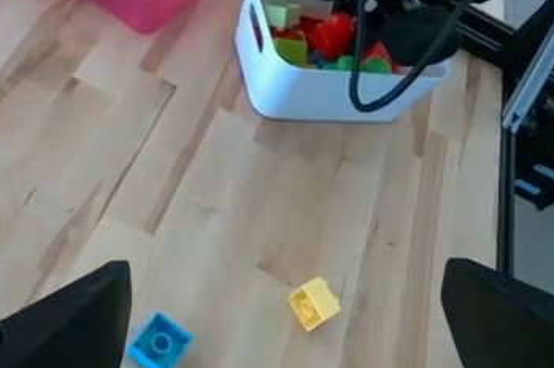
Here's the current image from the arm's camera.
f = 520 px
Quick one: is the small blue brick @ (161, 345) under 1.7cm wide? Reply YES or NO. NO.
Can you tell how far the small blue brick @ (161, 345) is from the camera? 36.1cm.
